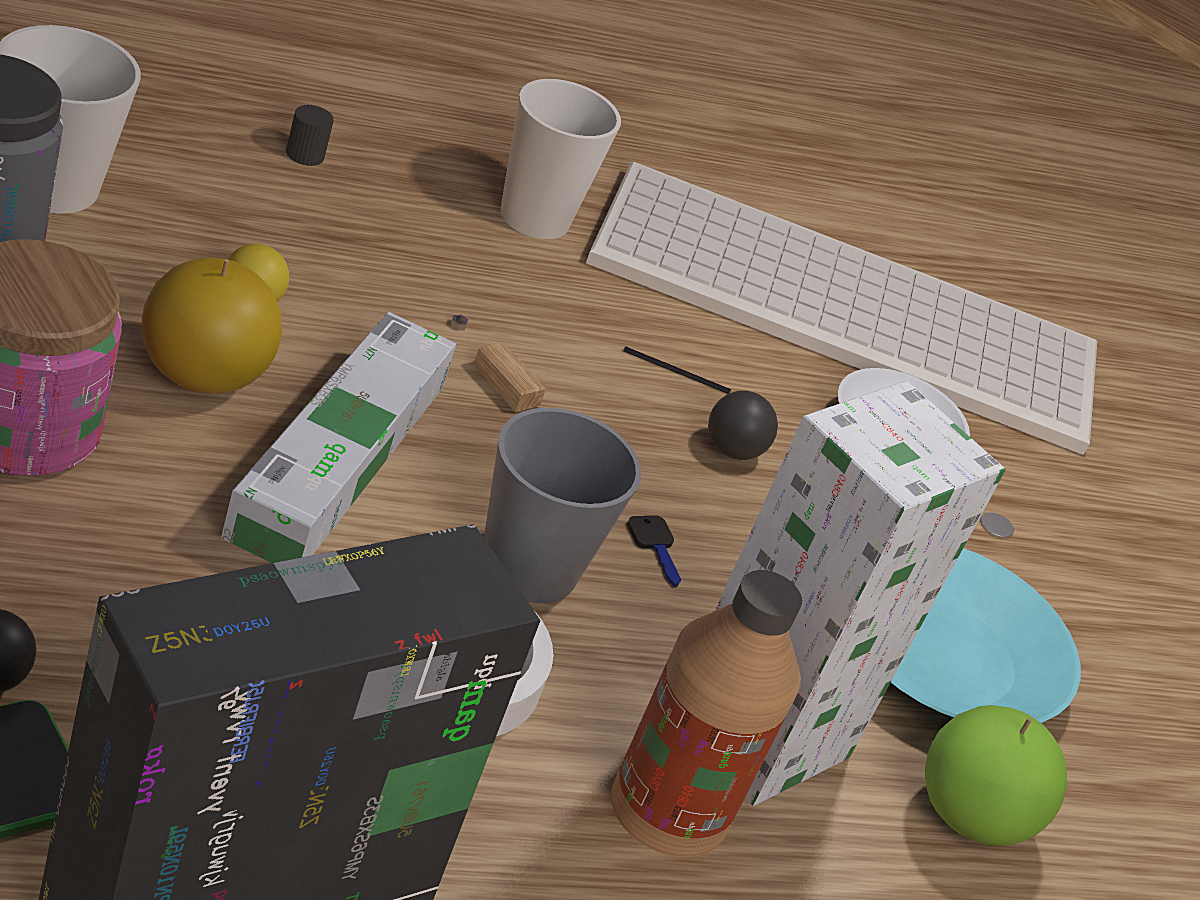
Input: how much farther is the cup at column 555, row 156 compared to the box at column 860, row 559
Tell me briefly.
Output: By about 0.4 m.
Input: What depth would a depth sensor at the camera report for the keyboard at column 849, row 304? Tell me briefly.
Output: Depth: 1.5 m.
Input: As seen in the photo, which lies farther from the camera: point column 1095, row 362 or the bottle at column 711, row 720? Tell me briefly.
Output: It's point column 1095, row 362.
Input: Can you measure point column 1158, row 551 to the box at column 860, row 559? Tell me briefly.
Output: About 0.4 m apart.
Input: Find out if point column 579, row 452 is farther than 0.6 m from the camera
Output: yep
